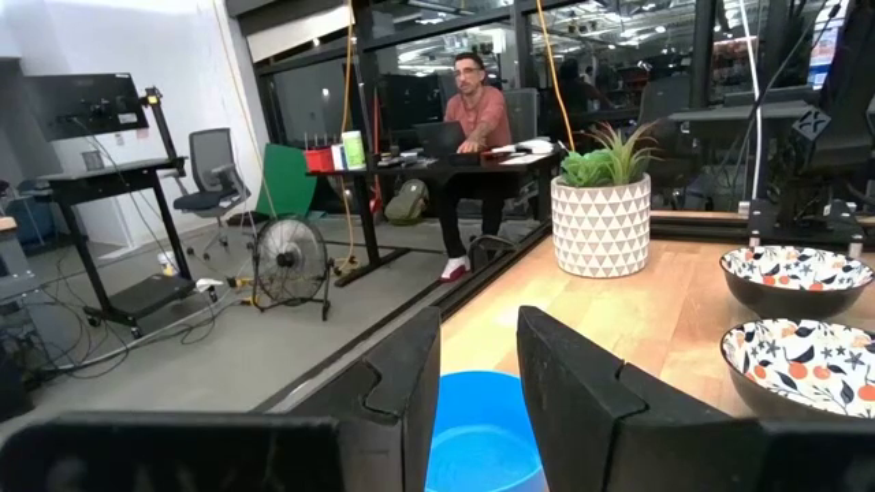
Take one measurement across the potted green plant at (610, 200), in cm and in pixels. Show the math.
Actual size: about 12.5 cm
Edge pixels: (551, 199), (648, 202)
Apparent size = sqrt((648 - 551)^2 + (202 - 199)^2) = 97 px
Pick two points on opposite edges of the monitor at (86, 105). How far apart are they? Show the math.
Actual size: about 35.4 cm
Edge pixels: (82, 73), (90, 134)
Apparent size = sqrt((90 - 82)^2 + (134 - 73)^2) = 62 px
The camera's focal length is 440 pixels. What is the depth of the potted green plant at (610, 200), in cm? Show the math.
Distance = focal length * actual size / apparent size = 440 * 12.5 / 97 = 56.7 cm
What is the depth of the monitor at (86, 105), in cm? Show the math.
Distance = focal length * actual size / apparent size = 440 * 35.4 / 62 = 251.2 cm
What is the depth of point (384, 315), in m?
2.44
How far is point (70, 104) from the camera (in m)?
2.51
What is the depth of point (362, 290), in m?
2.83
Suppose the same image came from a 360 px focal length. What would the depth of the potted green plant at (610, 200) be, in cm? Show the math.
Distance = focal length * actual size / apparent size = 360 * 12.5 / 97 = 46.4 cm
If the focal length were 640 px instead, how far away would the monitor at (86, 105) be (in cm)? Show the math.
Distance = focal length * actual size / apparent size = 640 * 35.4 / 62 = 365.4 cm
